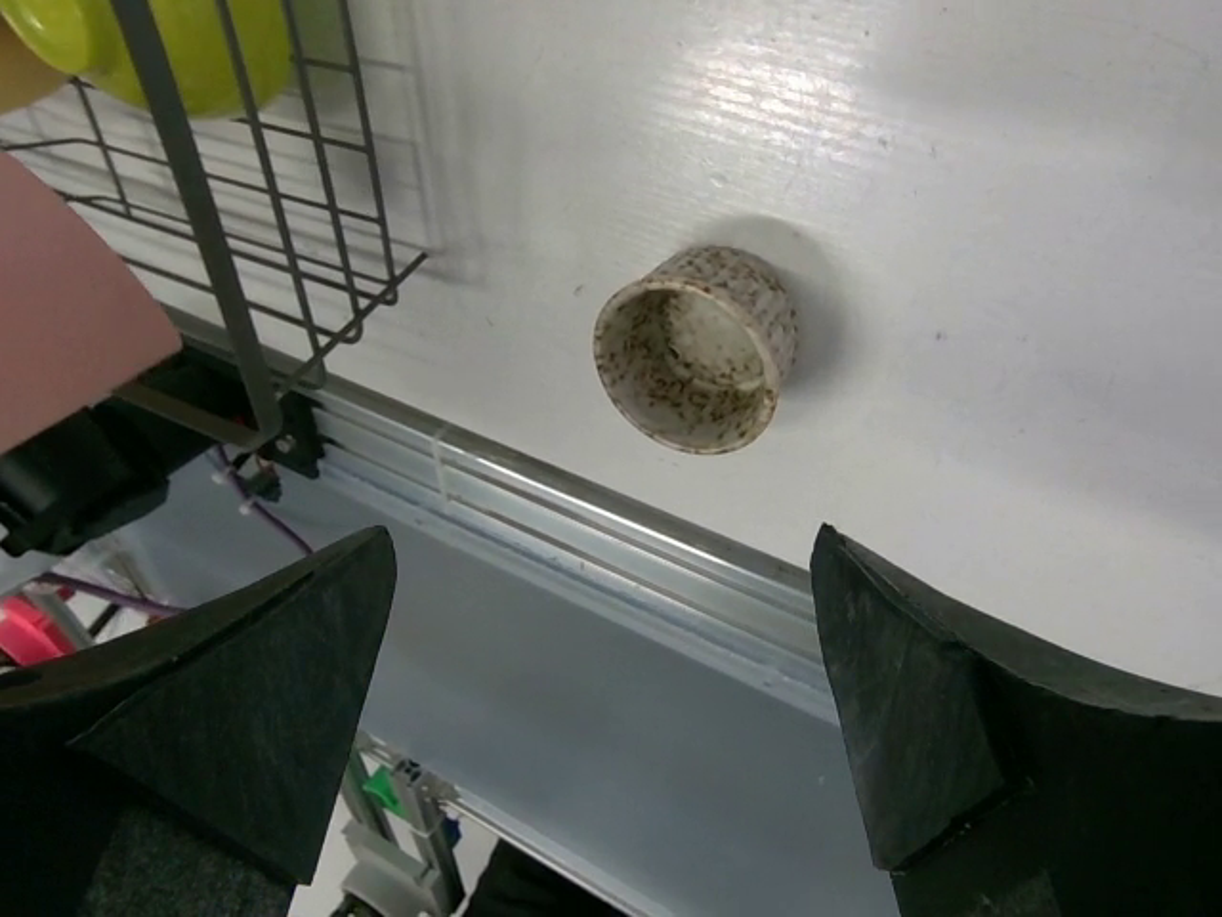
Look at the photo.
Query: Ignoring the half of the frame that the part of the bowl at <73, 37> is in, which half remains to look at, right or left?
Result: Right.
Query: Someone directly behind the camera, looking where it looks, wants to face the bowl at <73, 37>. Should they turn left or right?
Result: Left.
